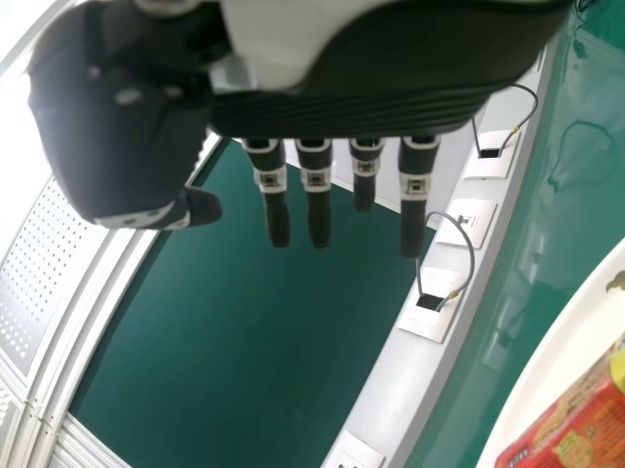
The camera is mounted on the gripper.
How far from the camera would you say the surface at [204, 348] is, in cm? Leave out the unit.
45.5
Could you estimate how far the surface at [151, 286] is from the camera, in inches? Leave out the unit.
19.2
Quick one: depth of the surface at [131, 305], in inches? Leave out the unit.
18.8
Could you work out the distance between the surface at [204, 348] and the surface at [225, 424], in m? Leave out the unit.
0.105
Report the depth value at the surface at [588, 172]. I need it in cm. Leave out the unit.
30.7
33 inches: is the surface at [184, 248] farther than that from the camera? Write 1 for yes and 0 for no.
0
